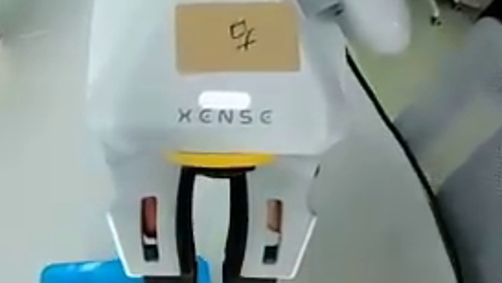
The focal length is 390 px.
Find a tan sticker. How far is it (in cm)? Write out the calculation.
Pixel: (251, 35)
Endpoints: (177, 38), (297, 36)
Apparent span = √((297 - 177)² + (38 - 36)²) = 120 px
Physical span ≈ 2.5 cm
Distance = focal length × physical span / apparent span = 390 × 2.5 / 120 = 8.1 cm
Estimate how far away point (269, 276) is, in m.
0.156
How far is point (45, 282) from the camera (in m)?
0.251
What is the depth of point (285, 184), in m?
0.149
